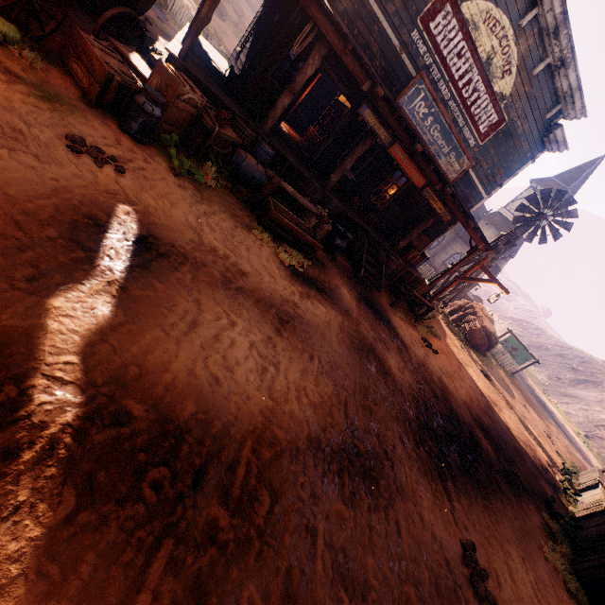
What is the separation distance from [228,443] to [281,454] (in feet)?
2.01

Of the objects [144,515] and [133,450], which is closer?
[144,515]

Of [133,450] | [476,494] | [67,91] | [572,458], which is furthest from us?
[572,458]

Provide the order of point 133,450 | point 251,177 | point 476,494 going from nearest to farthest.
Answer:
1. point 133,450
2. point 476,494
3. point 251,177

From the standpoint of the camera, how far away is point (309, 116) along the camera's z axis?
54.4 ft

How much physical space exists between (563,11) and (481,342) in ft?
48.0

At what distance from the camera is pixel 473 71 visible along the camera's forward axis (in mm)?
9539

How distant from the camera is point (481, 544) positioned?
4.48 metres

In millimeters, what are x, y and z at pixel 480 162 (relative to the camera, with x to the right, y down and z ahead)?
(6958, -5482, 11812)

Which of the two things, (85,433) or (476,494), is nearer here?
(85,433)

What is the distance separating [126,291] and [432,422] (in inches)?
236

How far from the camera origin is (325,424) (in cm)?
370

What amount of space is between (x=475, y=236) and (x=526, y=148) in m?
4.06

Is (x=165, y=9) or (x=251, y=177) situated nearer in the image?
(x=251, y=177)

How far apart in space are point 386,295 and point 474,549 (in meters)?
7.66

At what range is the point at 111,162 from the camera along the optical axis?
13.2 ft

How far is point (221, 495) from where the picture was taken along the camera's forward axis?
2.27 meters

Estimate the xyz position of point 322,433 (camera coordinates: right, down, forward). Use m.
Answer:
(0.24, 1.53, 3.54)

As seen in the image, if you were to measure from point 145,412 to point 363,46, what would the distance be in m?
10.5

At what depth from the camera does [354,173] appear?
11008 mm

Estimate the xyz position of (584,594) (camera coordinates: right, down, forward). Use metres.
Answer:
(5.50, 5.68, 5.89)

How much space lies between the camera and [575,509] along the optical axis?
966 cm

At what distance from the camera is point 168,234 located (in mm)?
3908
